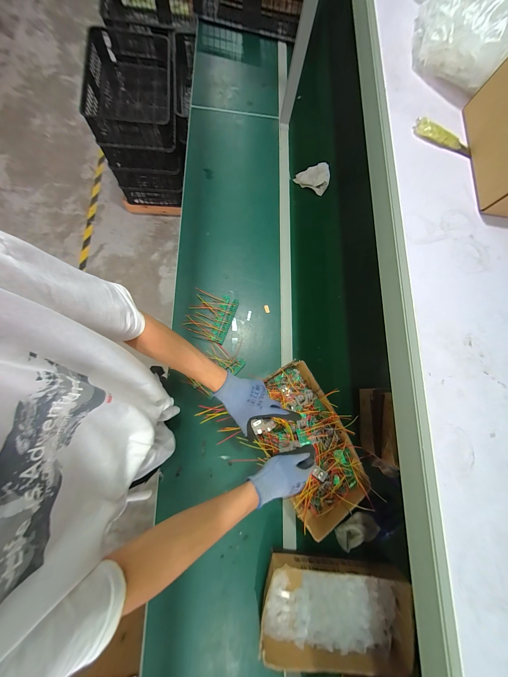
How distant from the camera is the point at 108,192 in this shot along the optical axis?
1.650m

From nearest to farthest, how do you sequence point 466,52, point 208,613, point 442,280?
point 442,280, point 466,52, point 208,613

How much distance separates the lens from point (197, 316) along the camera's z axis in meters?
0.793

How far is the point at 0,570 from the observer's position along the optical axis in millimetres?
199

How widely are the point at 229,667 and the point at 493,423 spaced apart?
3.254 feet

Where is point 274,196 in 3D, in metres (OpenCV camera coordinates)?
(0.090, -0.626, 0.955)

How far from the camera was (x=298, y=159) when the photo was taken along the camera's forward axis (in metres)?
1.072

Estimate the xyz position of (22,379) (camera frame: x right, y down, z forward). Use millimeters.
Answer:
(-221, 39, 207)

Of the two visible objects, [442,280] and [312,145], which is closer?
[442,280]

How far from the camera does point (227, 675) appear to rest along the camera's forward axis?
62.2 centimetres

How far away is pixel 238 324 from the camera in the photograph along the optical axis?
2.667ft

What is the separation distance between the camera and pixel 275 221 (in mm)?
935

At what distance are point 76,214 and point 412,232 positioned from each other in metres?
2.128

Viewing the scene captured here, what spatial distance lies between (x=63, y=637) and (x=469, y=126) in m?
0.866

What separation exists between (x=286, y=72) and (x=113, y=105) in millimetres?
962

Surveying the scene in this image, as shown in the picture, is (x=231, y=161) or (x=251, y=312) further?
(x=231, y=161)

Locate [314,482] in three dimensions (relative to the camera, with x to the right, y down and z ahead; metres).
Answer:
(0.166, 0.399, 0.598)

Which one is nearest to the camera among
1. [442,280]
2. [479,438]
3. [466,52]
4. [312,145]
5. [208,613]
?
[479,438]

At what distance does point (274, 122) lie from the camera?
39.88 inches

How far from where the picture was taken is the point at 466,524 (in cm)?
24.2

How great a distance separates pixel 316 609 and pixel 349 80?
1.867m

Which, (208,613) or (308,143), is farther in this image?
(308,143)

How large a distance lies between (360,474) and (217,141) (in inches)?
54.67
